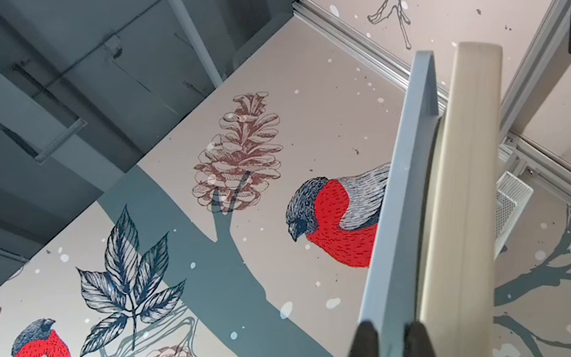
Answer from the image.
the spot at [107, 203] depth estimate (centimetres) = 86.5
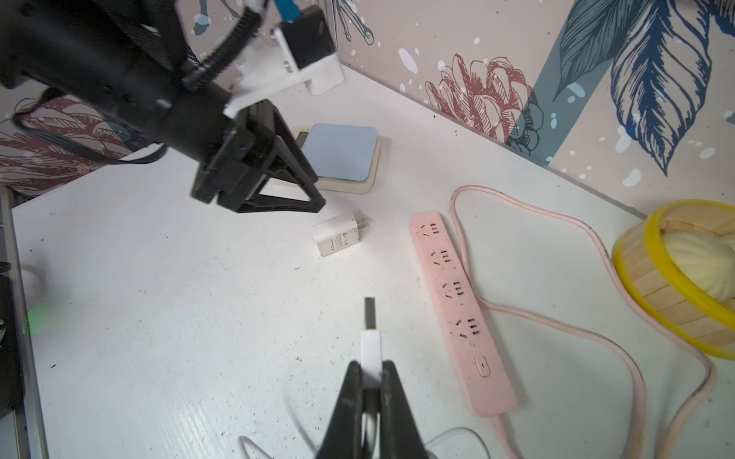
the spot at [79, 216] depth estimate (centimetres) = 42.1
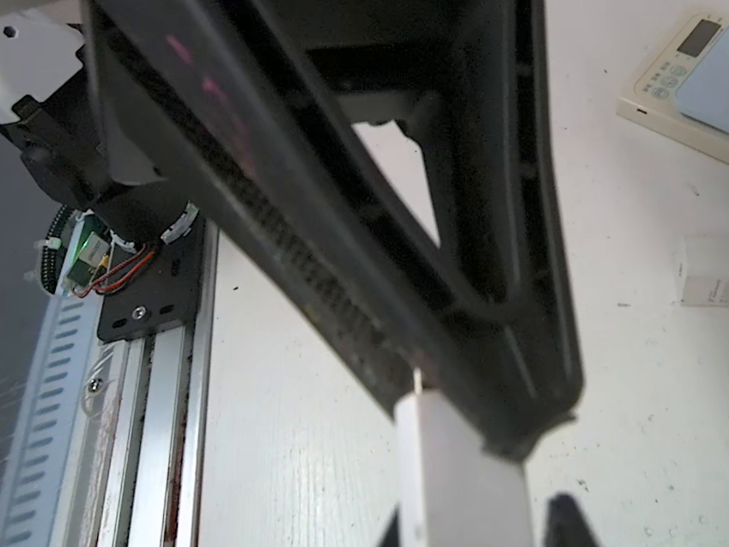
the spot at [20, 221] depth estimate (centimetres) = 59.4
